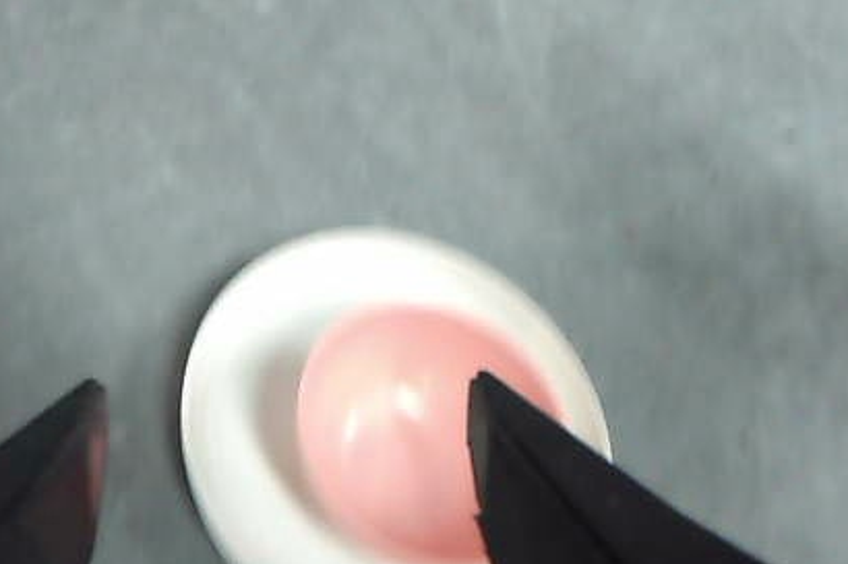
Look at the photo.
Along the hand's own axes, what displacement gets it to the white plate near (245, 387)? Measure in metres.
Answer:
left by 0.022 metres, down by 0.172 metres, forward by 0.269 metres
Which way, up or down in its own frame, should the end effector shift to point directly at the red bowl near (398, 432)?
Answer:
down
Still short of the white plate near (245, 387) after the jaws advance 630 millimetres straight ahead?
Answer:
no
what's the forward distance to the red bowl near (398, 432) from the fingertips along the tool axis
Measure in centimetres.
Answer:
26.7 centimetres
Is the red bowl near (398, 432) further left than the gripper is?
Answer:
no
